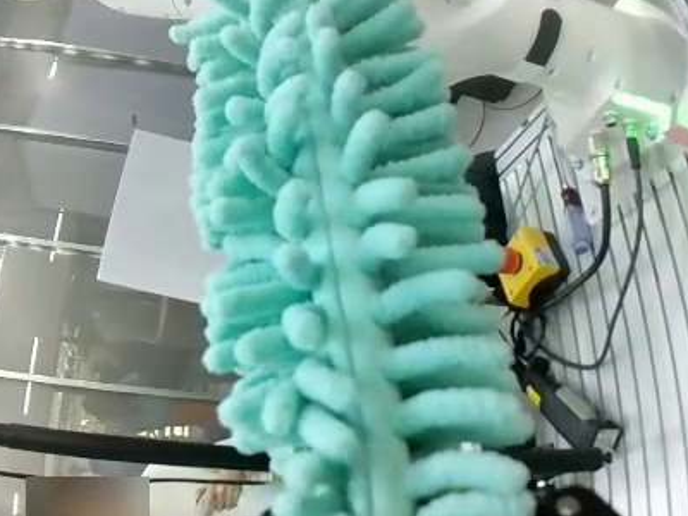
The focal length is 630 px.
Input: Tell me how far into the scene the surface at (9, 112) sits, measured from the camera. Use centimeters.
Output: Roughly 271.1 centimeters from the viewpoint.
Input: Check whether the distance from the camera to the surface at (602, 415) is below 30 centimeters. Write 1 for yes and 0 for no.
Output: 0
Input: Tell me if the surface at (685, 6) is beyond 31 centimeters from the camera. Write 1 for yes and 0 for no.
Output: 1
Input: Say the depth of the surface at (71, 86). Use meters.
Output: Close to 2.917 meters.
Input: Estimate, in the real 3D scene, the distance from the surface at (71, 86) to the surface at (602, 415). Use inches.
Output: approx 118.8 inches
